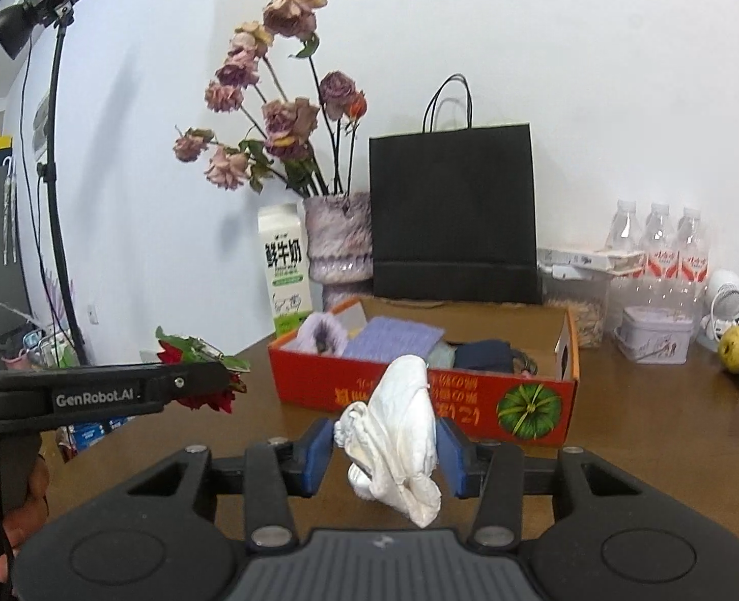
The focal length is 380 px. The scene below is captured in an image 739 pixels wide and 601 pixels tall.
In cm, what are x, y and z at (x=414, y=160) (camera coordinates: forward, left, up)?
(53.5, -6.4, 21.0)

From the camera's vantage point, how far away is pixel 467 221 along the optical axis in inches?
20.44

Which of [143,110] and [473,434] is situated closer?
[473,434]

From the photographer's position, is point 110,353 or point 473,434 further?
point 110,353

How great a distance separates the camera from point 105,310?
1.23m

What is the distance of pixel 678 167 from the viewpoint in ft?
1.44

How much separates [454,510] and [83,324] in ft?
5.82

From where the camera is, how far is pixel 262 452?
8.7cm

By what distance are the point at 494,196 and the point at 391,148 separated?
0.570ft

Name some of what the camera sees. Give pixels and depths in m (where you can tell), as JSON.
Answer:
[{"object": "crumpled white tissue wad", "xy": [396, 437], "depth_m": 0.124}, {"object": "pear", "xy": [735, 348]}, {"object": "light stand", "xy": [53, 172]}, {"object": "orange cardboard box", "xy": [485, 406], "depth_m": 0.316}, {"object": "tin", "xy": [653, 335], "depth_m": 0.411}]

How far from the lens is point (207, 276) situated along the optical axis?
920mm

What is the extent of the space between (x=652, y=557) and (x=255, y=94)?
0.90 meters

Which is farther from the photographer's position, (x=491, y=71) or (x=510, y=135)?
(x=491, y=71)

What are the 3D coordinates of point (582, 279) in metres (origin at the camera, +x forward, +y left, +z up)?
(0.476, -0.301, 0.036)

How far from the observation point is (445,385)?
328mm

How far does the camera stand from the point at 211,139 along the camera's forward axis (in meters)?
0.62

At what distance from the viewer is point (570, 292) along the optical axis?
494mm

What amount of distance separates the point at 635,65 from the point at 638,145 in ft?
0.48
